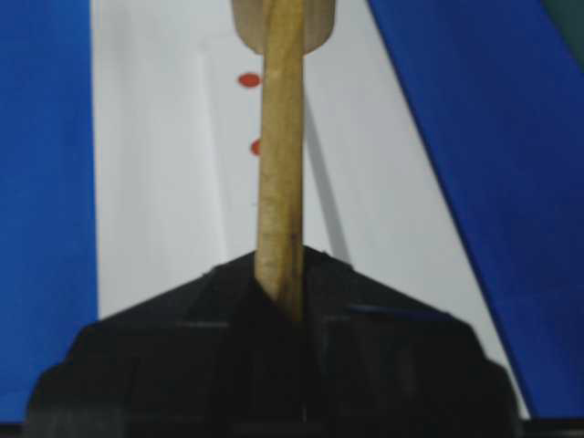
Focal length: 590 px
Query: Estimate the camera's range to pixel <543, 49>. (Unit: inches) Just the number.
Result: 18.9
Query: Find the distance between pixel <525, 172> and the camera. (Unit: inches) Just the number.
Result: 16.4
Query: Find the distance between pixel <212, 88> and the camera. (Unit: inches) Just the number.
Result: 16.5
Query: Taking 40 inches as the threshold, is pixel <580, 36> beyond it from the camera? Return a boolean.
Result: false
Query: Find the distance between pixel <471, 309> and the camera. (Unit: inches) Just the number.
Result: 13.9
